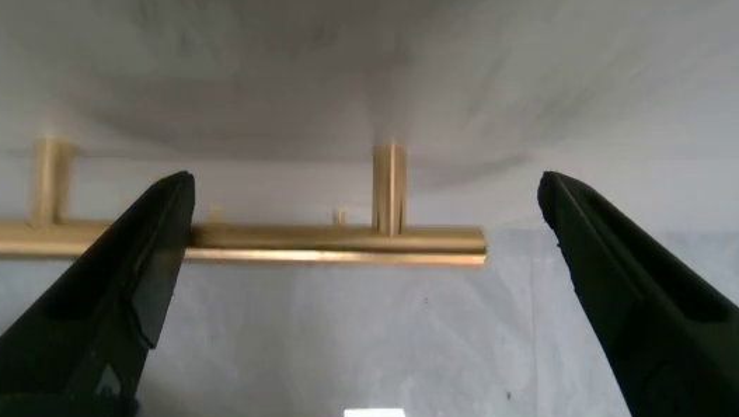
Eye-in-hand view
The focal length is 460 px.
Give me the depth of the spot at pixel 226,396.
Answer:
Somewhere near 52 cm.
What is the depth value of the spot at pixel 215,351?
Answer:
I'd estimate 52 cm.
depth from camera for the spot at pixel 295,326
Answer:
I'd estimate 53 cm.
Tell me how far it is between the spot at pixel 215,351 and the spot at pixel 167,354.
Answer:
Around 5 cm.
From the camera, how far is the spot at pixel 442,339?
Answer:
It's roughly 56 cm from the lens.
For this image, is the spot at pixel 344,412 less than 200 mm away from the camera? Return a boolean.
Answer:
False
